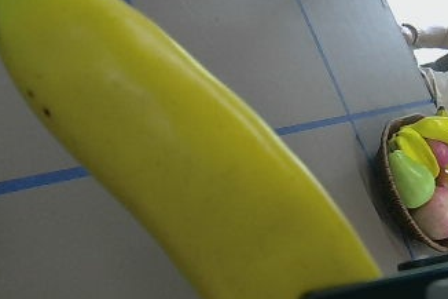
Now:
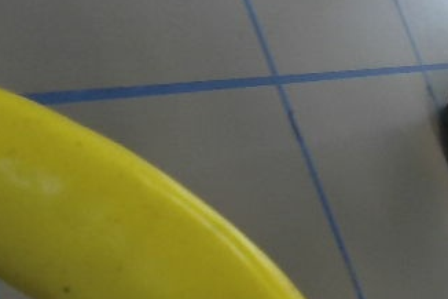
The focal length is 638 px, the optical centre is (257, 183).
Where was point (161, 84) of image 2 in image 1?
[59, 170]
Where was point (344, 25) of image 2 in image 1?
[265, 83]
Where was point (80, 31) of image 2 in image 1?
out of view
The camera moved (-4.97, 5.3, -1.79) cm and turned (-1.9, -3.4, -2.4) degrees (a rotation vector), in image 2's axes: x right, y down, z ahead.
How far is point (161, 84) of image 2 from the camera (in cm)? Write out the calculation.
Match in image 1: (59, 170)
Lens distortion: small
Without the rotation = (59, 170) rotated by (1.9, 3.4, 2.4) degrees = (101, 142)
Shift in x = 101 - 161 = -60 px
Pixels from centre = 101 - 257 = -156 px
Depth = (focal length × move right - pixels from centre × move ahead) / shift = (638 × (-4.97) - (-156) × (-1.79)) / (-60) = (-3170.86 - 279.24) / (-60) = -3450.1 / (-60) = 57.5 cm
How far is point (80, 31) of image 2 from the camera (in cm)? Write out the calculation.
Match in image 1: out of view, so can't triangulate
Depth ≈ 52.8 cm
